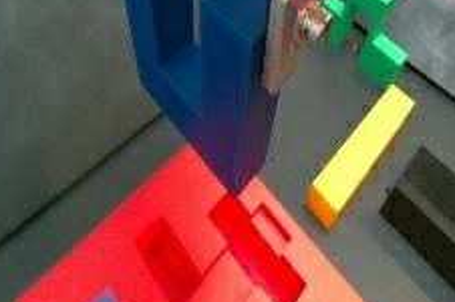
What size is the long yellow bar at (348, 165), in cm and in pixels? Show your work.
Physical size ≈ 20.2 cm
Edge pixels: (314, 215), (401, 91)
Apparent size = sqrt((401 - 314)^2 + (215 - 91)^2) = 151 px
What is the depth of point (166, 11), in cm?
18.3
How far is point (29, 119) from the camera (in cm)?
35.5
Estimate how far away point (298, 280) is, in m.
0.306
